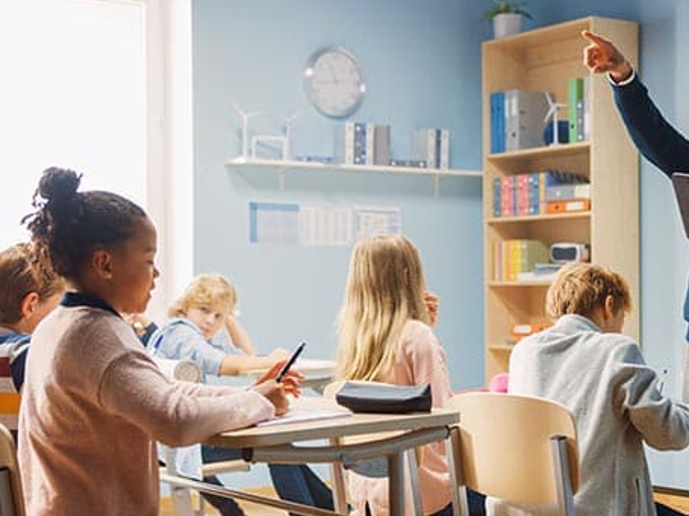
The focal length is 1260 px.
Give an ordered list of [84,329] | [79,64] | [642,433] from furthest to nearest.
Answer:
[79,64]
[642,433]
[84,329]

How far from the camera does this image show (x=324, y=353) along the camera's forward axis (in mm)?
6338

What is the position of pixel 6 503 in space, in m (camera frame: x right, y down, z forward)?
(-0.56, 0.41, 2.11)

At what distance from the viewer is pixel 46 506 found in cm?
218

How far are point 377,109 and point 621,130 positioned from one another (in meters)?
1.26

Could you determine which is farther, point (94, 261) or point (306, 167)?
point (306, 167)

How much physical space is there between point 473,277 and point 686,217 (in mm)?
3876

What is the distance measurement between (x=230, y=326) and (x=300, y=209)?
99 centimetres

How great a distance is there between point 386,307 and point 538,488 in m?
0.90

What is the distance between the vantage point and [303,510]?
9.60 feet

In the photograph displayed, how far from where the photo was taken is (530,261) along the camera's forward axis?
656cm

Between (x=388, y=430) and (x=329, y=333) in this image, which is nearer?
(x=388, y=430)

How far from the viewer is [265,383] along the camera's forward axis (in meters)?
2.44

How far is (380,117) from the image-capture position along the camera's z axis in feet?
21.5

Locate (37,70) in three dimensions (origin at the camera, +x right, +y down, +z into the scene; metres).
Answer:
(-1.40, -0.86, 5.83)

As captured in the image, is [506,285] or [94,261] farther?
[506,285]

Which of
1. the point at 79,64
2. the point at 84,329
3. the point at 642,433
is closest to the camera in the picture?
the point at 84,329

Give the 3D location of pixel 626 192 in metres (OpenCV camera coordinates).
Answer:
(1.37, -0.32, 6.11)

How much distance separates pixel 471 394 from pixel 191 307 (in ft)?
7.36

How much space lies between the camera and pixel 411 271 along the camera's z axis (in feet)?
11.1

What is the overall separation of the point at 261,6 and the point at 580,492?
408cm

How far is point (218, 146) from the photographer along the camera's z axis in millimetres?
6021

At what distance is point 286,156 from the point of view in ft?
20.1
